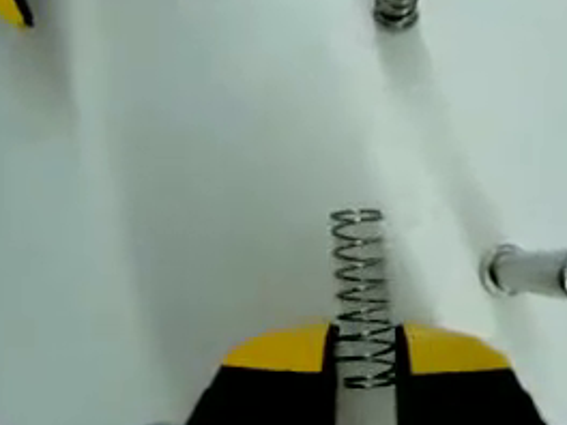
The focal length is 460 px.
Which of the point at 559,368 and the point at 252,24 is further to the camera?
the point at 252,24

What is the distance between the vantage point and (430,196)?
0.139m

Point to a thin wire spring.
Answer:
(359, 290)

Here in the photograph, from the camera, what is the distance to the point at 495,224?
13.4 cm

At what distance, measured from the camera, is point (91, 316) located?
15.3 centimetres

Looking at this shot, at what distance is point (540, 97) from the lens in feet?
0.443

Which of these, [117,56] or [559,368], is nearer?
[559,368]

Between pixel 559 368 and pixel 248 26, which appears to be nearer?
pixel 559 368

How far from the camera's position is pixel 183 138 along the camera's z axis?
0.154 metres

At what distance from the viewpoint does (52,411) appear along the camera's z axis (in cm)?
15.3

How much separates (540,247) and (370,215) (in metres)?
0.057

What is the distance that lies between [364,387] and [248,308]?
4.4 cm

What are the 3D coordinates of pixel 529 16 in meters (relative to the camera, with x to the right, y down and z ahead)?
(0.090, -0.071, 0.138)

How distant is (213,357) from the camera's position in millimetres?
145

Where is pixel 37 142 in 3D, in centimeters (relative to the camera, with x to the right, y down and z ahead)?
(-10.2, -2.2, 16.5)

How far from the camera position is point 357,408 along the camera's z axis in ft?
0.446

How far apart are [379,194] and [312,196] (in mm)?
21

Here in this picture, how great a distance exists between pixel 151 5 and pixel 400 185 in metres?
0.119
